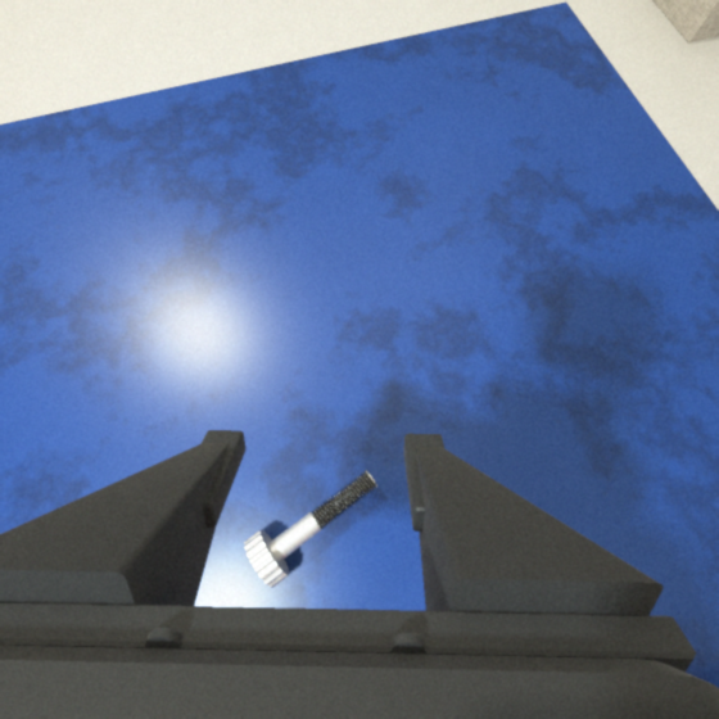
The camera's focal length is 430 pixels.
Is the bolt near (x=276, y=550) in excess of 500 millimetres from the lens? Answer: no
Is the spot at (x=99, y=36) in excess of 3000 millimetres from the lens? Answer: no
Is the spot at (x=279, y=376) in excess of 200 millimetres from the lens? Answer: yes
